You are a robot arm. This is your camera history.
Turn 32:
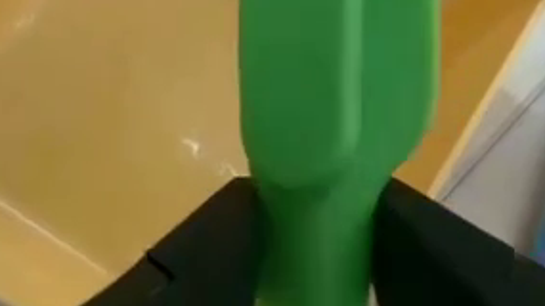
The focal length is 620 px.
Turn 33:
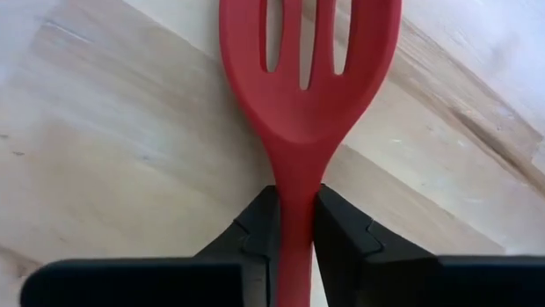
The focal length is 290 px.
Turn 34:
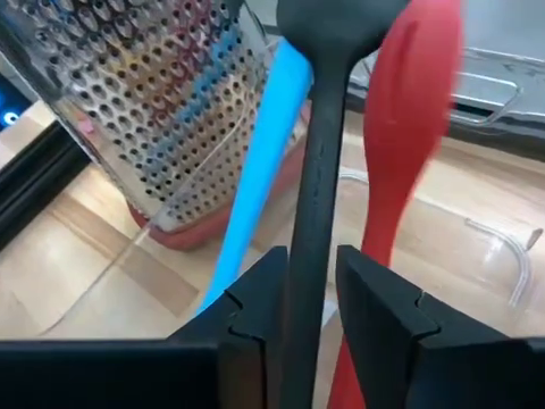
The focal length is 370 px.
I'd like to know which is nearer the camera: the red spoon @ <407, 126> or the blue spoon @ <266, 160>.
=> The red spoon
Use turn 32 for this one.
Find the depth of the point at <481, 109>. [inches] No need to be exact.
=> 7 inches
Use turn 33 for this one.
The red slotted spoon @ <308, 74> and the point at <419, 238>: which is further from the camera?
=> The point at <419, 238>
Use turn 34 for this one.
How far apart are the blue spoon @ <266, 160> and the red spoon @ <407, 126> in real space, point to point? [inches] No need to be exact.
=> 3 inches
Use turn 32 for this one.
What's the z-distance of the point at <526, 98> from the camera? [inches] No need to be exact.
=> 10 inches
